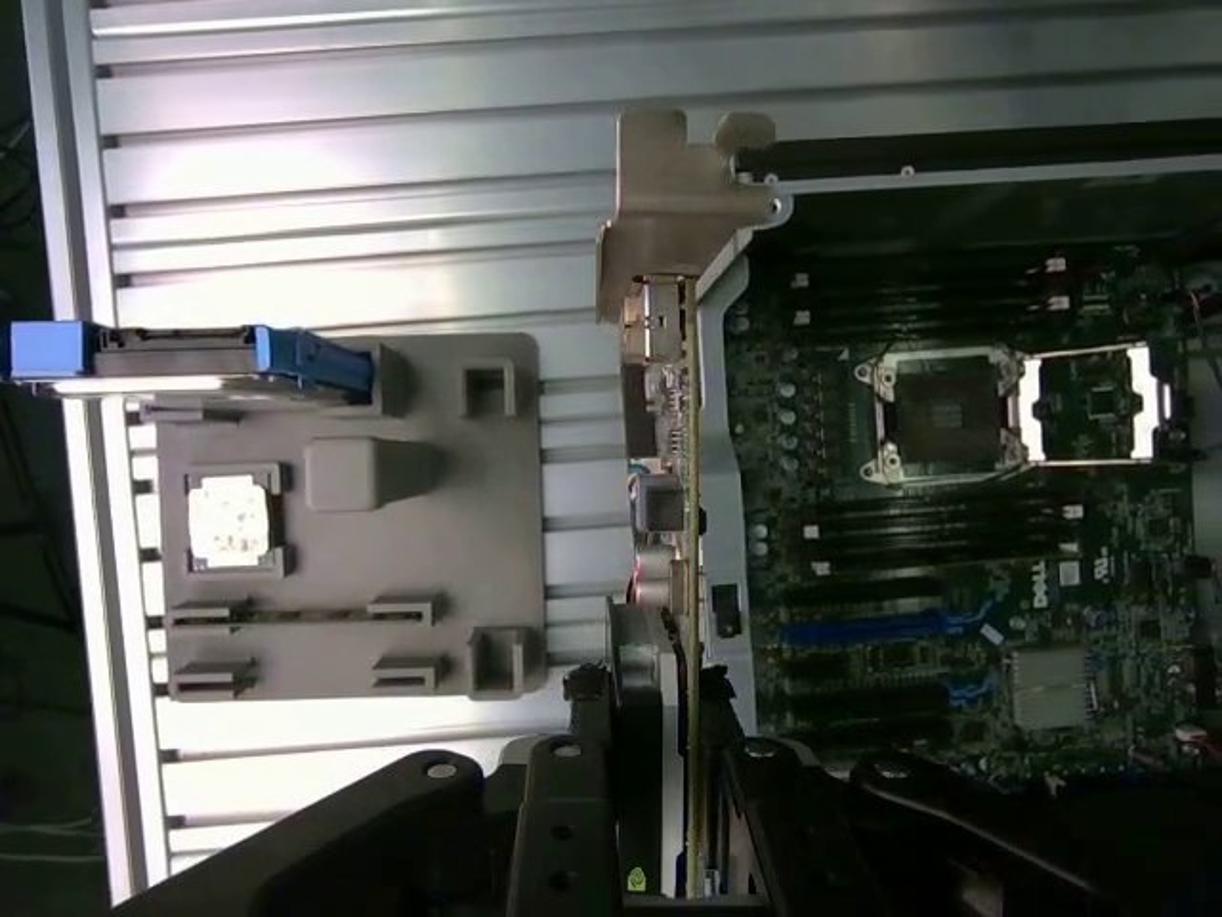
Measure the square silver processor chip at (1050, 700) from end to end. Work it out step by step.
Real size ≈ 4.7 cm
Endpoints: (1047, 649), (1052, 729)
Size in pixels = √((1052 − 1047)² + (729 − 649)²) = 80 px
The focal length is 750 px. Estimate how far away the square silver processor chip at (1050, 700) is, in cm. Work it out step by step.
Distance from the camera = focal length × real size / size in pixels = 750 × 4.7 / 80 = 44.1 cm
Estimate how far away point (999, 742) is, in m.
0.430
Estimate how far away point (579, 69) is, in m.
0.430
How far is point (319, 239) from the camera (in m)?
0.434
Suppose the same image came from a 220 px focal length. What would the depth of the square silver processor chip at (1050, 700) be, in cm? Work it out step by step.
Distance from the camera = focal length × real size / size in pixels = 220 × 4.7 / 80 = 12.9 cm
